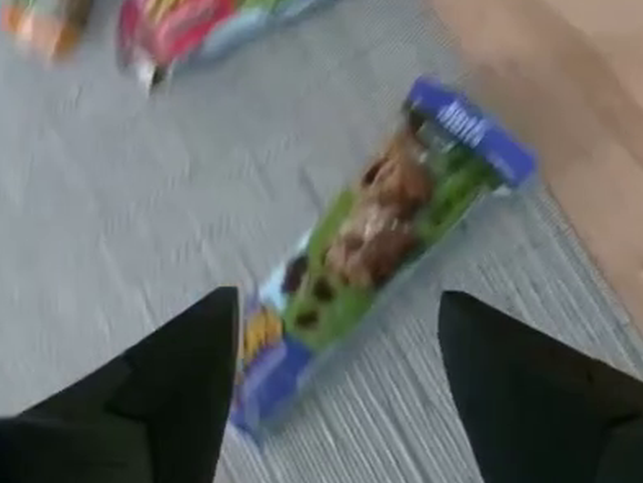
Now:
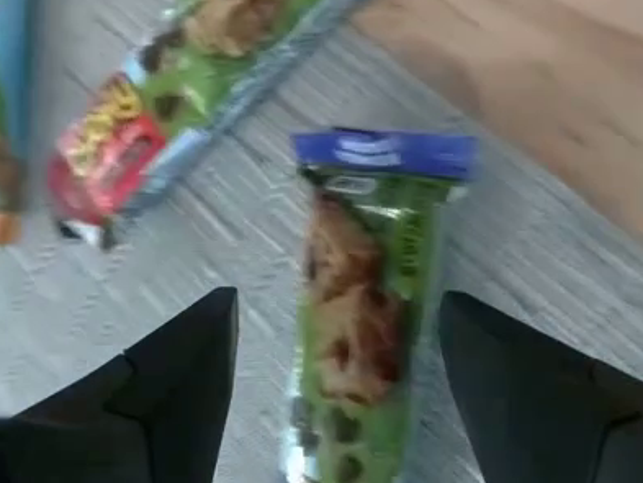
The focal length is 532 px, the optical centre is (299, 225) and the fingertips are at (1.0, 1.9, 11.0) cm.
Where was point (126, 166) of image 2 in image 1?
[194, 25]
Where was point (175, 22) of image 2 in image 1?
out of view
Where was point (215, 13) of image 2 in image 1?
out of view
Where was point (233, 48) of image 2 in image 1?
out of view
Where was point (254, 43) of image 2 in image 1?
out of view
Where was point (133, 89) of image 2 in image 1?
out of view
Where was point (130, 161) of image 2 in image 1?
[198, 22]
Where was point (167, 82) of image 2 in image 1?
out of view
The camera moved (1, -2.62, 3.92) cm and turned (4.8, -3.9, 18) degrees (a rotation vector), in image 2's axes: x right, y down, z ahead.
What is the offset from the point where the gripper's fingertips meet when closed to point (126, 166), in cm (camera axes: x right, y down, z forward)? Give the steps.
In image 1: (194, 25)
Lens distortion: small
Corrected for the turn = (194, 25) rotated by (-4.8, 3.9, -18) degrees = (185, 111)
Disparity in x = 185 - 126 = 59 px
Pixels from centre = 185 - 299 = -114 px
Depth = (focal length * move right - pixels from centre * move ahead) / disparity = (532 * 1 - (-114) * 3.92) / 59 = (532 - (-446.88)) / 59 = 978.88 / 59 = 16.6 cm
Right of the camera = (x - centre x) * depth / focal length = (126 - 299) * 16.6 / 532 = -5.4 cm
Down from the camera = (y - centre y) * depth / focal length = (166 - 225) * 16.6 / 532 = -1.8 cm
From the fingertips = (right, down, depth) - fingertips = (-5.4, -1.8, 16.6) - (1.0, 1.9, 11.0) = (-6.4, -3.7, 5.6) cm
Would the fingertips close on that exact spot? no
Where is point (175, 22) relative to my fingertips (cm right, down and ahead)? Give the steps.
In image 1: out of view, so can't triangulate
Estimated depth: about 15.3 cm
Right of the camera = (x - centre x) * depth / focal length = (175 - 299) * 15.3 / 532 = -3.6 cm
Down from the camera = (y - centre y) * depth / focal length = (22 - 225) * 15.3 / 532 = -5.8 cm
From the fingertips = (right, down, depth) - fingertips = (-3.6, -5.8, 15.3) - (1.0, 1.9, 11.0) = (-4.6, -7.7, 4.3) cm
Would the fingertips close on that exact spot? no
